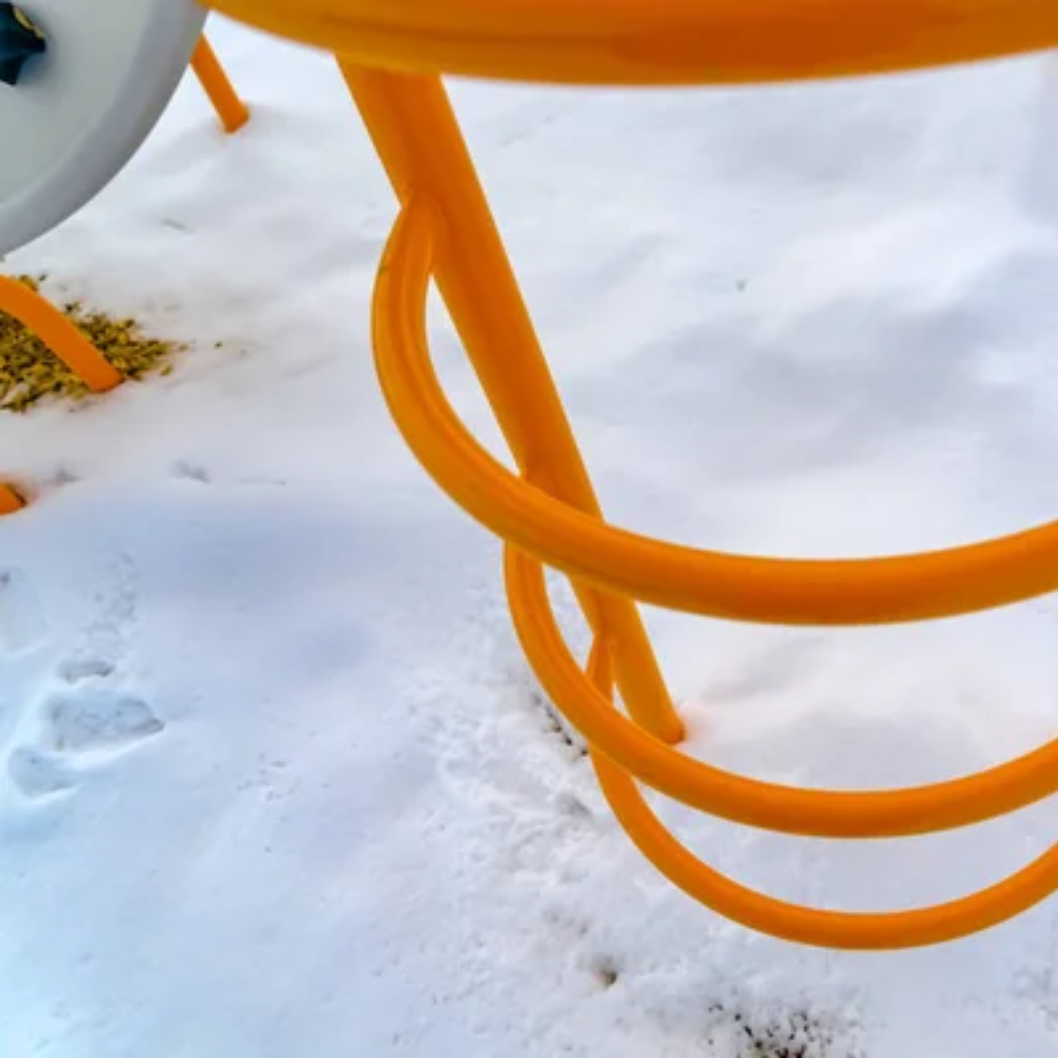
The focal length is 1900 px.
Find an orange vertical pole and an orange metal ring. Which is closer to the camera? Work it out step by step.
Orange vertical pole: at (501, 342), depth ≈ 124.5 cm
Orange metal ring: at (858, 577), depth ≈ 101.6 cm
Depths: 101.6 < 124.5
Closer: orange metal ring
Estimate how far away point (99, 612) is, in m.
1.73
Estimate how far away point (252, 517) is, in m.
1.78
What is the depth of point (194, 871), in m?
1.60
